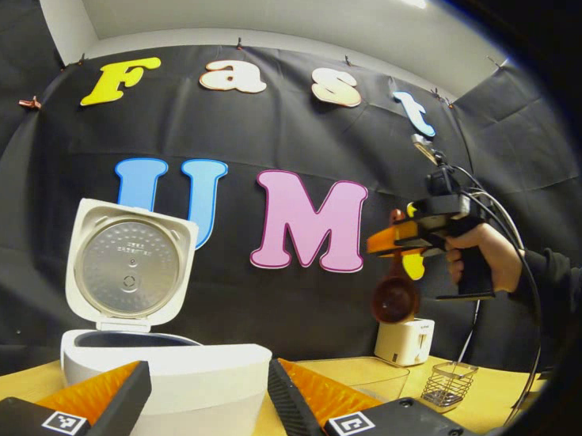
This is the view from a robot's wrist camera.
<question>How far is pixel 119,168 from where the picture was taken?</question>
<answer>approx. 23.3 inches</answer>
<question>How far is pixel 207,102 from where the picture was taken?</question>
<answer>approx. 28.2 inches</answer>
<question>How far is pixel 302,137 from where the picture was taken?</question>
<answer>approx. 30.4 inches</answer>
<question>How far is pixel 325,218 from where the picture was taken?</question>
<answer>approx. 28.8 inches</answer>
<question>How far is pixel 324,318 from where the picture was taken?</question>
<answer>approx. 28.2 inches</answer>
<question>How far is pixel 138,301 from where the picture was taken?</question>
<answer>approx. 14.8 inches</answer>
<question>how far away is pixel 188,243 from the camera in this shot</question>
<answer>approx. 17.9 inches</answer>
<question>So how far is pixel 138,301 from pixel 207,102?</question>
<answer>approx. 27.5 inches</answer>
